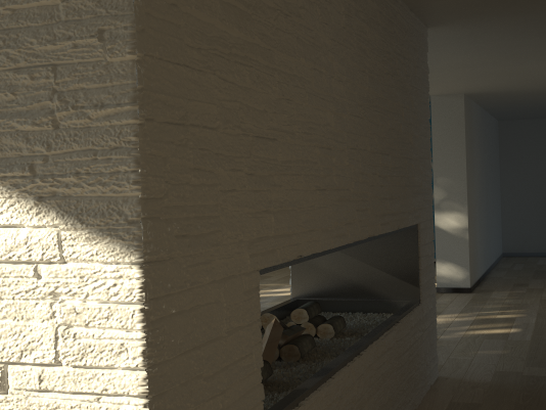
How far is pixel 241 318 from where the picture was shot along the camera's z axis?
6.91 feet

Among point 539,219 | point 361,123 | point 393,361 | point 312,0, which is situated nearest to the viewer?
point 312,0

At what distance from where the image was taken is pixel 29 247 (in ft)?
5.56

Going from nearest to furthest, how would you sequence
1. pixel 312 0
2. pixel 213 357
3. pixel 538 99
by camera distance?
pixel 213 357
pixel 312 0
pixel 538 99

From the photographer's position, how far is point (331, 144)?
2976 millimetres

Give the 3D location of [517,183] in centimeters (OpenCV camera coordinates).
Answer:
(347, -31, 1328)

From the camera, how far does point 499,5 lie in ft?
15.1

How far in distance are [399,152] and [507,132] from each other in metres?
9.58

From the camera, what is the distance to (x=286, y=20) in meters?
2.52

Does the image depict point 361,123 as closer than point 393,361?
Yes

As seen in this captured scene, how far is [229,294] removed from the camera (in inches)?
80.3

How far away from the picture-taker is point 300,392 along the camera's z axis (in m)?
2.65

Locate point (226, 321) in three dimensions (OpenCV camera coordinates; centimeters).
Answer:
(-10, 26, 201)

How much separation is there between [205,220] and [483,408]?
2.94 metres

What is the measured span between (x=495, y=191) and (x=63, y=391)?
444 inches

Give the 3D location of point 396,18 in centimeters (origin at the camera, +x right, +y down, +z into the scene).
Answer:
(56, -85, 419)

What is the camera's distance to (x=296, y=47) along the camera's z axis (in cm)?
261

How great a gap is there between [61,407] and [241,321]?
0.54m

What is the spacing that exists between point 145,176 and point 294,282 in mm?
3323

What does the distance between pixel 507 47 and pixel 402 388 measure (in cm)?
286

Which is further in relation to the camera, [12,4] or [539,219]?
[539,219]

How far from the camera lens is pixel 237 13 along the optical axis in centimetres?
214

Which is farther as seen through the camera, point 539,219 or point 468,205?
point 539,219
